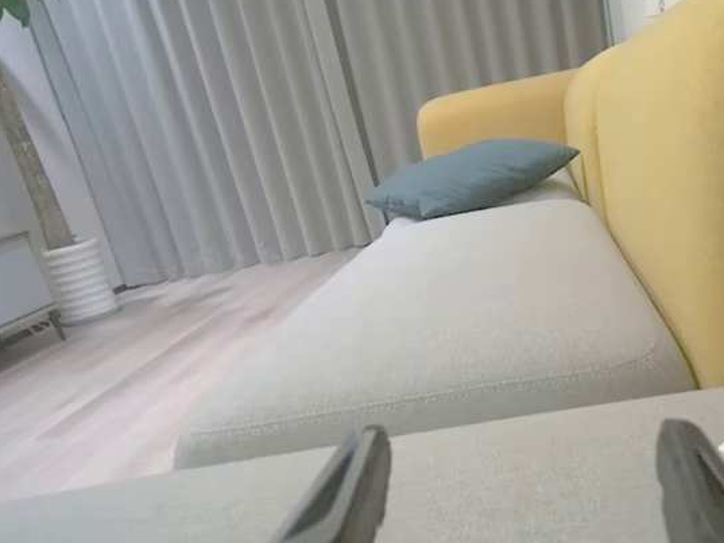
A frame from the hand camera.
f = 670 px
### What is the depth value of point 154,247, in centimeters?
438.7

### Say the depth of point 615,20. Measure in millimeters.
3116

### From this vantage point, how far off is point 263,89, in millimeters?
4008

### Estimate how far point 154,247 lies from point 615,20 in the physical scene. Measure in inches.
113.2

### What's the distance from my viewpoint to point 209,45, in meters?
4.027

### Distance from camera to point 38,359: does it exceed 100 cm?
yep

